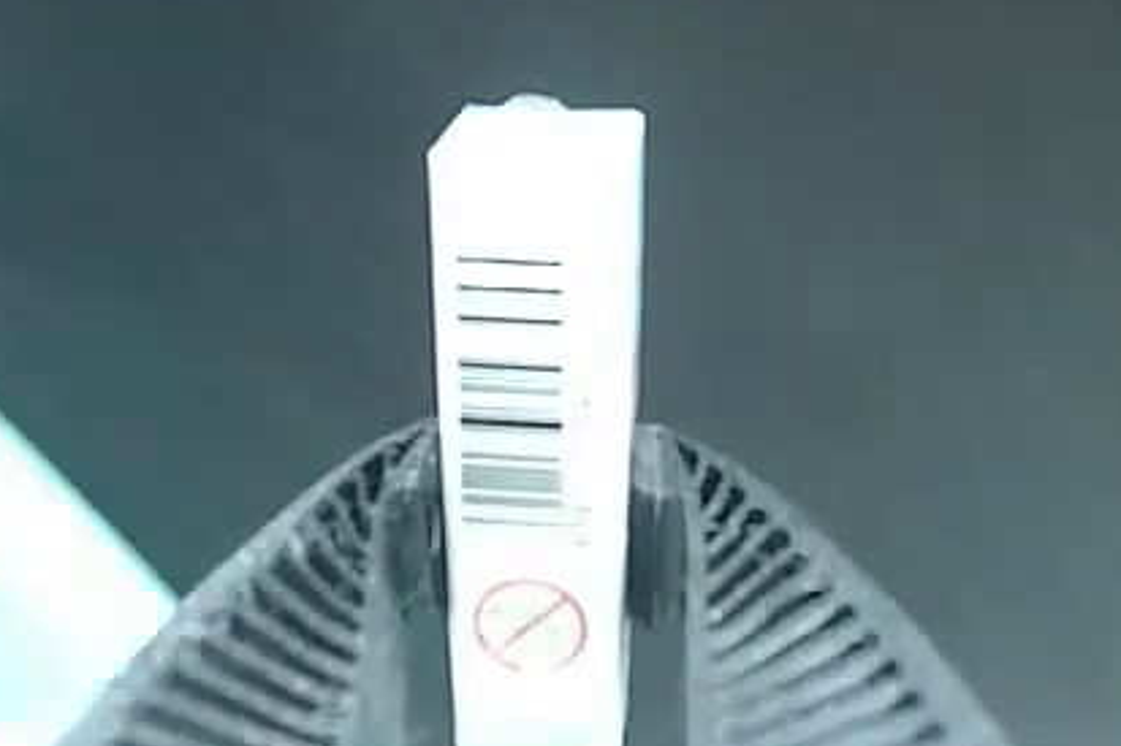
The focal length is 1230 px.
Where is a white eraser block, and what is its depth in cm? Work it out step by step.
Location: (538, 316)
Edge pixels: (437, 439), (627, 443)
Apparent size = √((627 − 437)² + (443 − 439)²) = 190 px
True size ≈ 1.8 cm
Depth = focal length × true size ÷ apparent size = 1230 × 1.8 ÷ 190 = 11.7 cm
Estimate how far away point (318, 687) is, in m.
0.095
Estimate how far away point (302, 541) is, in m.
0.113
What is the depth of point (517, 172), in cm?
11.0
